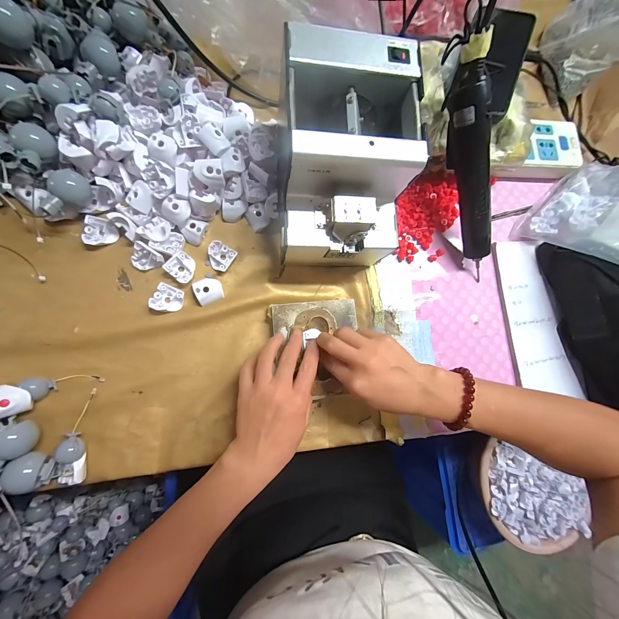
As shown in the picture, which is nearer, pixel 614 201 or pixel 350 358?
pixel 350 358

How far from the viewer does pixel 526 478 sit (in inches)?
26.50

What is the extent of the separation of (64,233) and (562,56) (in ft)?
2.763

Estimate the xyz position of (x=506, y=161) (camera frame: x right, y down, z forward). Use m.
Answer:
(0.269, -0.203, 0.378)

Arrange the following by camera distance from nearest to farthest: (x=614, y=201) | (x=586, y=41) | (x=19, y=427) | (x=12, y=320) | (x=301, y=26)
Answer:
(x=301, y=26) → (x=19, y=427) → (x=12, y=320) → (x=614, y=201) → (x=586, y=41)

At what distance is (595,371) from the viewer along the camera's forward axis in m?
0.397

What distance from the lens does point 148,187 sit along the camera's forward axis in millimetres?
315

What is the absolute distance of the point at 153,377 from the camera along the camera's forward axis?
32.5cm

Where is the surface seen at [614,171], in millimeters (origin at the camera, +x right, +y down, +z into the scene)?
(488, -221, 441)

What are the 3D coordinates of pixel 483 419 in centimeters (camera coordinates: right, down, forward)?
(16.2, 10.2, 25.6)

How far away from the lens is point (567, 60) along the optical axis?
492mm

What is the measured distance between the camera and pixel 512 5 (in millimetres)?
411

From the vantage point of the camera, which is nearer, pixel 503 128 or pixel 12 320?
pixel 12 320

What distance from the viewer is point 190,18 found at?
1.167ft

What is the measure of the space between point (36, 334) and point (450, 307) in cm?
51.6

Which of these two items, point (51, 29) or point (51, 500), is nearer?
point (51, 29)

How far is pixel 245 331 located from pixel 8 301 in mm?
262

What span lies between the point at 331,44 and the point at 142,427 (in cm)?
43.5

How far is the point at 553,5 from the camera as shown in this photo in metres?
0.563

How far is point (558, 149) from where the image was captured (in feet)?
1.473

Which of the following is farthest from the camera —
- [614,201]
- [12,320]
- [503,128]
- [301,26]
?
[614,201]

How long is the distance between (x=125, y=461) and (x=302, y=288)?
28.5cm

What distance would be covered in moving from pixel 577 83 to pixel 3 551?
1343 mm
